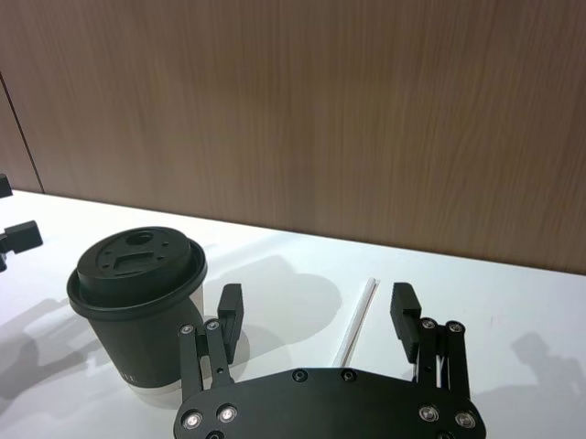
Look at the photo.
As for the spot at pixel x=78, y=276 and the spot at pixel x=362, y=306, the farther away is the spot at pixel x=362, y=306.
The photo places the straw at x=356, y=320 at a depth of 330 millimetres.
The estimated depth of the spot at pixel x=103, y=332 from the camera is 225 millimetres.
